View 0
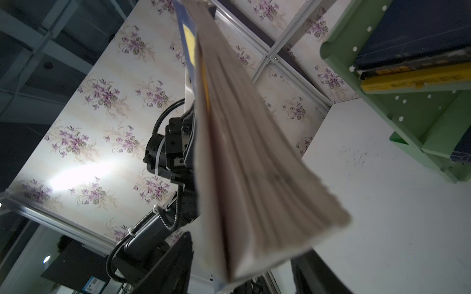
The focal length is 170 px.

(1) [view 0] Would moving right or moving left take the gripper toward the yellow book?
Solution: Right
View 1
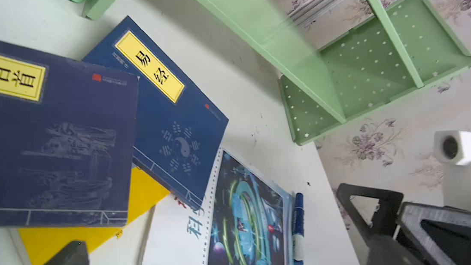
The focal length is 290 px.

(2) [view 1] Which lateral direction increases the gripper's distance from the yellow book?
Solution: Right
